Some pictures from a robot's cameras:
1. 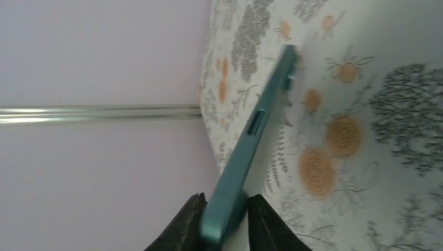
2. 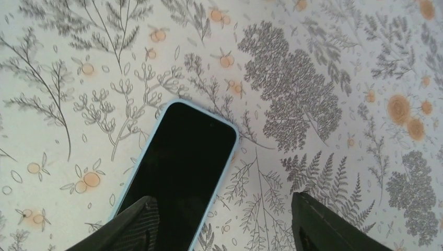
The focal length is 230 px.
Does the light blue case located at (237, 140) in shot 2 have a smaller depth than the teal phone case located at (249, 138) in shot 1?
no

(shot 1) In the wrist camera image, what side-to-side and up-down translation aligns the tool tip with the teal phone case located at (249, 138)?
1.0 cm right, 2.6 cm up

